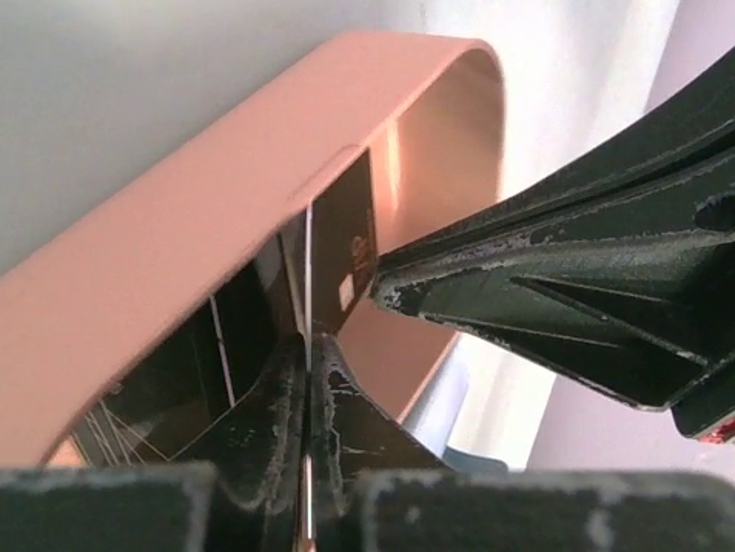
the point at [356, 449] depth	0.084 metres
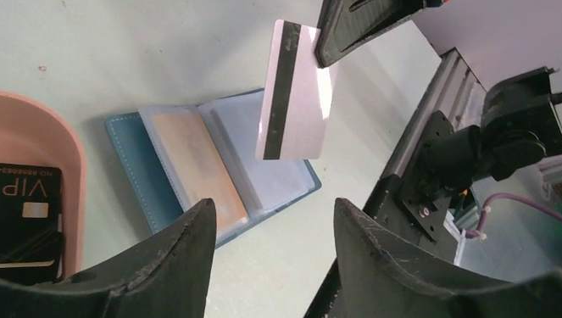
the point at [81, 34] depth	0.253 metres
